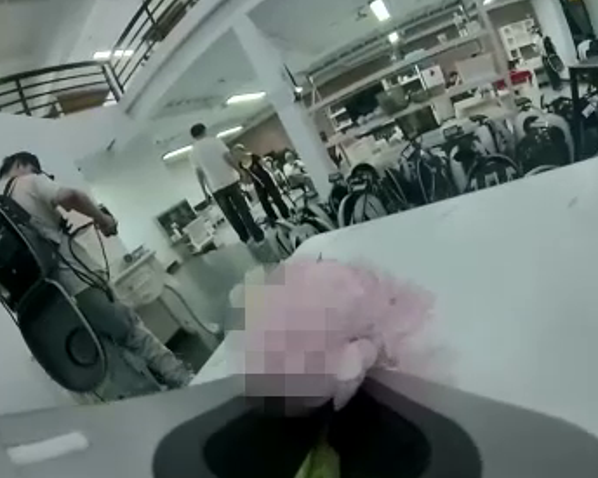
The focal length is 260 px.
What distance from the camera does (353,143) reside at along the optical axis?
306.7 cm

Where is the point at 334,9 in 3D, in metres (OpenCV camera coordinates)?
(0.407, -3.227, 2.942)

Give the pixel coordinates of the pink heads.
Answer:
[364,313]

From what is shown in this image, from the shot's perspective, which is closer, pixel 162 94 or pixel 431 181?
pixel 431 181

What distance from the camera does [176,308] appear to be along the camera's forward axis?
193.7 cm

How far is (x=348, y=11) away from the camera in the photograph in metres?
3.153

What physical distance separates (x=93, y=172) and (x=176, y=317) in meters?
3.705

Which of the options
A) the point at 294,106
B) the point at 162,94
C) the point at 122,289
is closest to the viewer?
the point at 122,289

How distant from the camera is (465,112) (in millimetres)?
2404

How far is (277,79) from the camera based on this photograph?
2376 mm

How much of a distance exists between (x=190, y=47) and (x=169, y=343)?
10.028 ft

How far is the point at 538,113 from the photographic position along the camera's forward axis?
142.3 centimetres

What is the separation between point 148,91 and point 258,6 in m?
1.903

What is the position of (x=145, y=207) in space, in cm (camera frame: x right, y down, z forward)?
(-286.5, -56.5, 459.1)

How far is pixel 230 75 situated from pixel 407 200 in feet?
12.779

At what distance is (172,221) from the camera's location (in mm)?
4928

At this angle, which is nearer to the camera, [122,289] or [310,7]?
[122,289]

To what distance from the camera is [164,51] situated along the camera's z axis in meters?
2.602
